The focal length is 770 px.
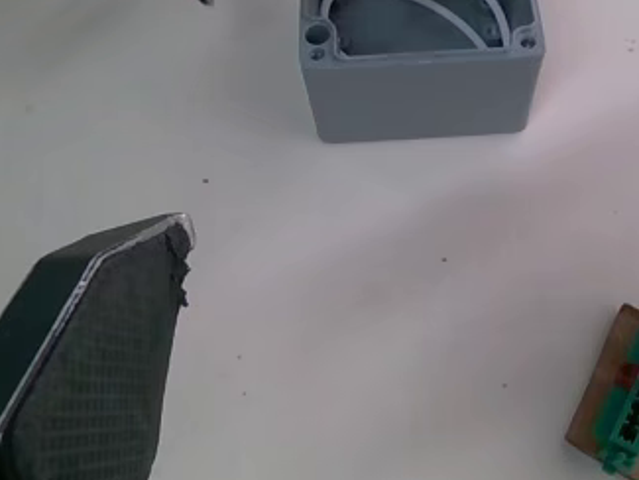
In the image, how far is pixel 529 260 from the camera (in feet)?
0.74

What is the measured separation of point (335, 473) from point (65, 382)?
0.15 meters

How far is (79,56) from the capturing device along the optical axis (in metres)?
0.28

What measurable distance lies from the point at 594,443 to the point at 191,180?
0.14 metres

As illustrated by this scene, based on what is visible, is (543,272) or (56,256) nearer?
(56,256)

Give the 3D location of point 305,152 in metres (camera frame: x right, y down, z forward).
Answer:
(-0.004, -0.029, 0.252)

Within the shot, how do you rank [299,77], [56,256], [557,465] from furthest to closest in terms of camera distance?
[299,77] → [557,465] → [56,256]

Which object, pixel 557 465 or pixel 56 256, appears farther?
pixel 557 465

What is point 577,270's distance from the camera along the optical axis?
8.76 inches

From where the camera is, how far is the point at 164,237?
97mm

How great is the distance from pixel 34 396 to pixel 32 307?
11 millimetres

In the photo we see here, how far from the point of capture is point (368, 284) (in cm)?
22.9

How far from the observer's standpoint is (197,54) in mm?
273

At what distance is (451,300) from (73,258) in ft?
0.52

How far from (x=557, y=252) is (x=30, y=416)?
186 mm

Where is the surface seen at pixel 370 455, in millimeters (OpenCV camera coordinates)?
(14, 57, 208)

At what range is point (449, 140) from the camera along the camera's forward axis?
248mm

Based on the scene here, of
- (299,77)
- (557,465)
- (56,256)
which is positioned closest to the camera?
(56,256)

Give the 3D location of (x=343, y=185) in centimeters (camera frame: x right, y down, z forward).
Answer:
(0.8, -1.7, 24.5)

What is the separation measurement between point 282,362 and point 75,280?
149 millimetres

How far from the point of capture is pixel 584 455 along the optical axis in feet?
0.66

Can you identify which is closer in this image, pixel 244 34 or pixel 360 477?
pixel 360 477

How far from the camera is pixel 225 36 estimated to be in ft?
0.90
